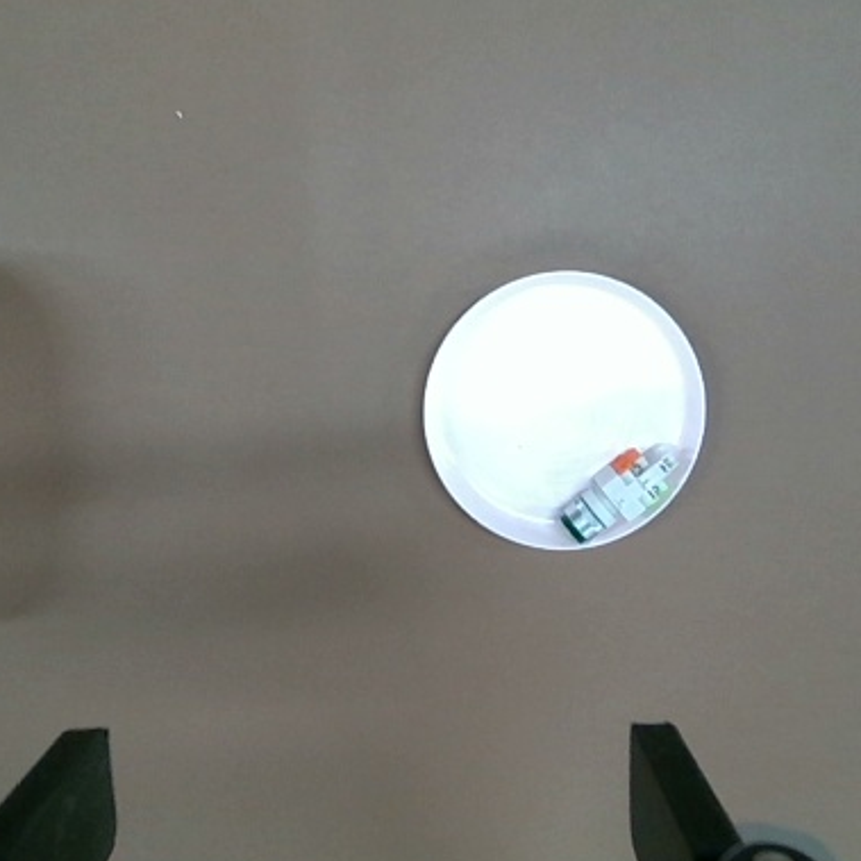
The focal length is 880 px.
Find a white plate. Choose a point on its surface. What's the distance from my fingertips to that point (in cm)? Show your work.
Where the fingertips would meet: pixel (372, 741), depth ≈ 16.4 cm
White plate: pixel (569, 371), depth ≈ 58.7 cm
Ahead = object depth − fingertip depth = 58.7 − 16.4 = 42.3 cm
Right of the fingertips ≈ 10.3 cm
Down from the fingertips ≈ -9.3 cm
Distance = √(ahead² + right² + down²) = √(42.3² + 10.3² + (-9.3)²) = 44.5 cm
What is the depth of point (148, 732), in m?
0.640
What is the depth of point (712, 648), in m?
0.614
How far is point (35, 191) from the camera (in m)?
0.588
